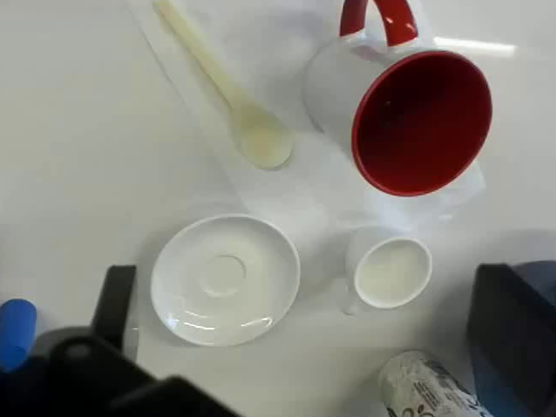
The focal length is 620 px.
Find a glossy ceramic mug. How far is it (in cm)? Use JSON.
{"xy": [403, 110], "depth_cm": 43.0}
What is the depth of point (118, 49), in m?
0.422
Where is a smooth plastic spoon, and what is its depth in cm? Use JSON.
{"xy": [228, 88], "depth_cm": 44.4}
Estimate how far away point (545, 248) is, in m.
0.556
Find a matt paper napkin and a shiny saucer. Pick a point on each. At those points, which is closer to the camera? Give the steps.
Matt paper napkin: at (277, 8), depth ≈ 42.7 cm
Shiny saucer: at (226, 279), depth ≈ 50.8 cm
Comparison: 42.7 < 50.8
Answer: matt paper napkin
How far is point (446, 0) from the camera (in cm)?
44.4
